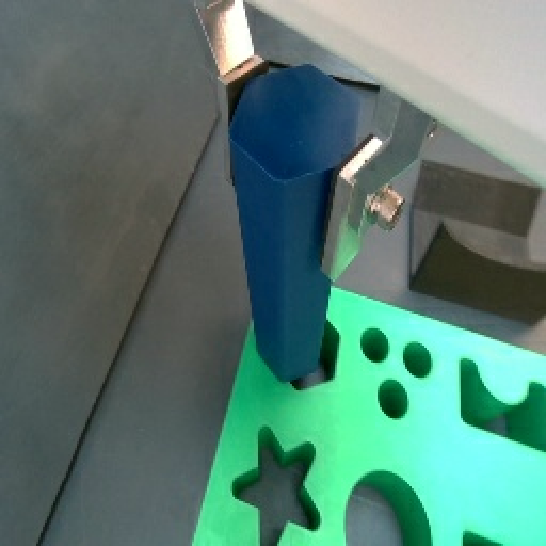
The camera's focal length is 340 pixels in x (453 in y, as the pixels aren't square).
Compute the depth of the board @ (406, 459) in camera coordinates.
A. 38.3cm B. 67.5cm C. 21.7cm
C.
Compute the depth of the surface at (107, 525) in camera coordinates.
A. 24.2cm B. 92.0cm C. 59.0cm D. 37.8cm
A.
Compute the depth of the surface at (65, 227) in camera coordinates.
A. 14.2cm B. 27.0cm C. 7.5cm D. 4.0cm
B.
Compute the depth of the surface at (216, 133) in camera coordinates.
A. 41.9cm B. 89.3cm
A.
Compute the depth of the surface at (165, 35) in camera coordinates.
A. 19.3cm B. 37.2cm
B.
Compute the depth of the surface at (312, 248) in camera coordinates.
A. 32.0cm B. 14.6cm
B.
